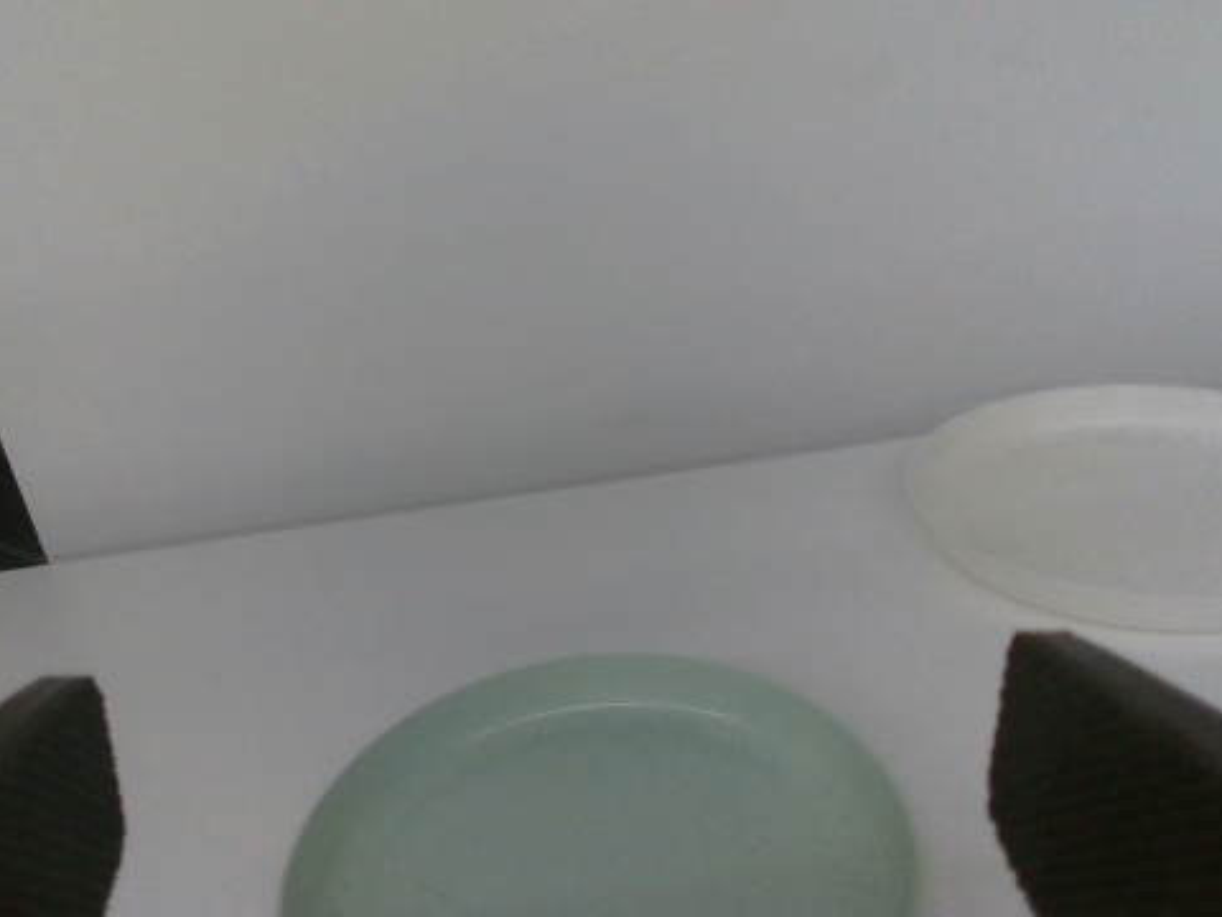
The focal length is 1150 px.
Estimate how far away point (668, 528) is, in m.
0.553
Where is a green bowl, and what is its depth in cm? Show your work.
Pixel: (607, 788)
Endpoints: (334, 785), (892, 785)
Apparent size = 892 - 334 = 558 px
Physical size ≈ 18.2 cm
Depth = focal length * physical size / apparent size = 1150 * 18.2 / 558 = 37.5 cm
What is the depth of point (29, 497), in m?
0.639
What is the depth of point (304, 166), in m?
0.564
